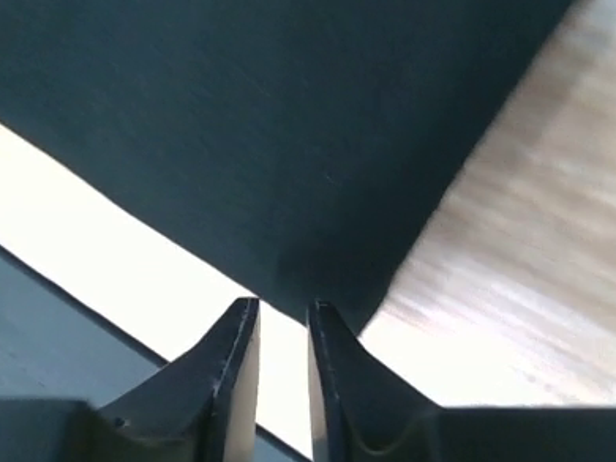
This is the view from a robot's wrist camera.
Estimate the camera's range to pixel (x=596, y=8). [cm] 12.7 centimeters
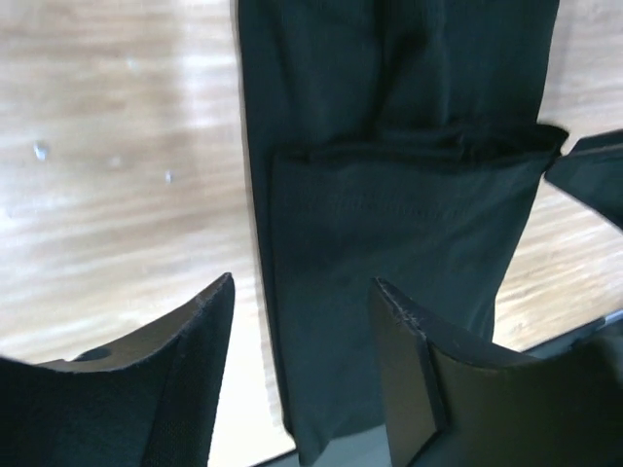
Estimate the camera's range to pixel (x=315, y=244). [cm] 18.3 centimeters
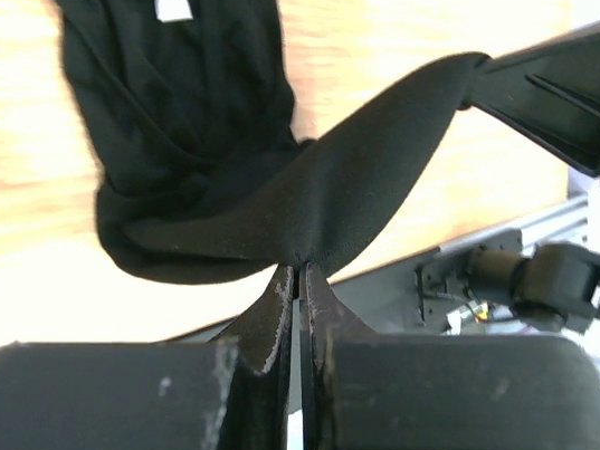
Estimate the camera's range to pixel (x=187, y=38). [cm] 30.2 centimeters
